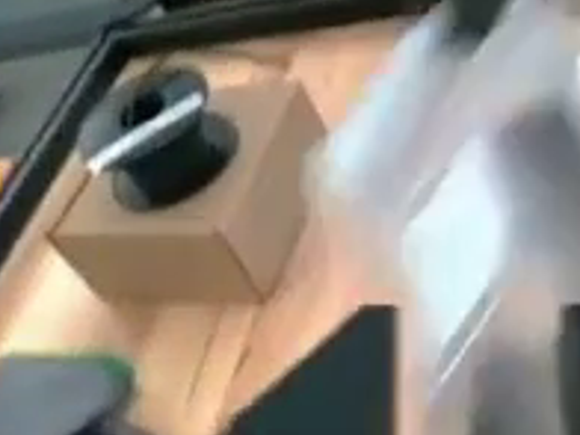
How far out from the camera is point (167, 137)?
443mm

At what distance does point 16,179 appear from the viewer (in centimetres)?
60.4

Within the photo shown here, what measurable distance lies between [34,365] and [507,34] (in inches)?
13.01

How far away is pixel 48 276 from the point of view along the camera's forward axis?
0.550 m

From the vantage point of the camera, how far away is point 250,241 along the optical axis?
0.449m

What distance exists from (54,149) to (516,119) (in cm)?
47.9

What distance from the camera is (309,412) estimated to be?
0.076 metres

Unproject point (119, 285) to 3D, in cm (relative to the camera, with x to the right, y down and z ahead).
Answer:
(-8.4, 3.4, 49.7)

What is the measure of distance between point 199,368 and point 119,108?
130mm

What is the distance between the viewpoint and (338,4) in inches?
23.67

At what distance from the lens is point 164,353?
0.469m

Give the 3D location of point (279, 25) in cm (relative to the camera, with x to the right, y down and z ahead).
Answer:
(-0.5, -12.5, 62.5)

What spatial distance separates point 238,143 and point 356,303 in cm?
10.0

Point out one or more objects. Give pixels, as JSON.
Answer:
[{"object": "blurred bag", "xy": [469, 241]}]

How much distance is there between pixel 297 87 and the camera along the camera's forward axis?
489 millimetres
